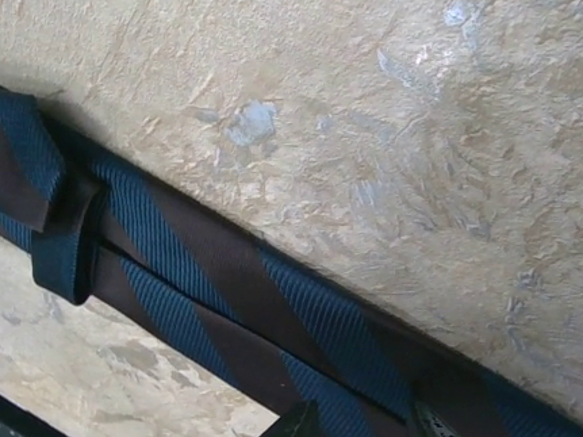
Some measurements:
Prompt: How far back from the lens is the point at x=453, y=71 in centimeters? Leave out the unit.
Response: 10.3

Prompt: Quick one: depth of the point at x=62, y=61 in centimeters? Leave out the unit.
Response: 15.1

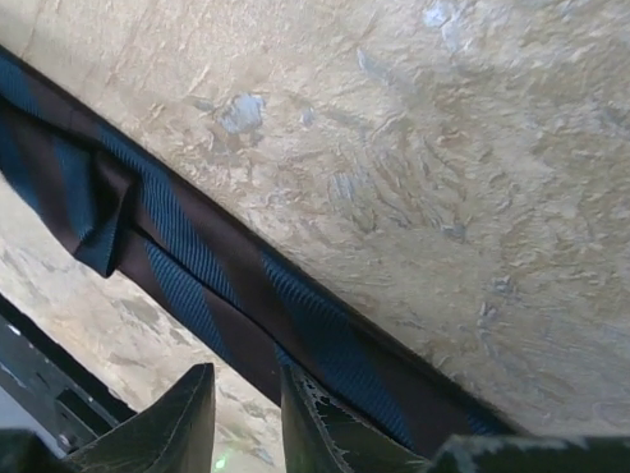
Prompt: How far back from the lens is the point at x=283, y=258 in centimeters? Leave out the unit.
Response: 14.7

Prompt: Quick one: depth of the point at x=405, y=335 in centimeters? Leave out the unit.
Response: 13.9

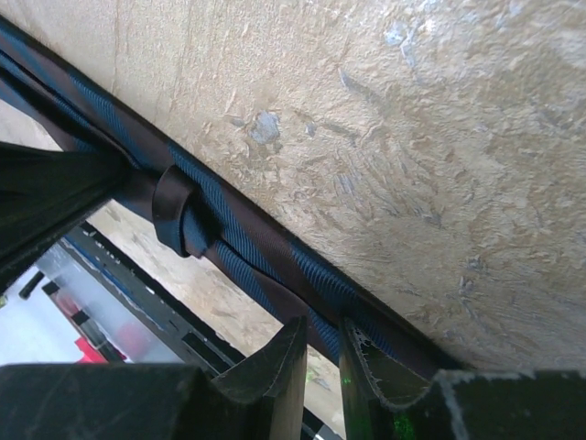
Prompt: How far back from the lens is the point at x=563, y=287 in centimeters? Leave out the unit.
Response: 7.9

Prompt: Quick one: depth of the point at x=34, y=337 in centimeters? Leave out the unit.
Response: 235.0

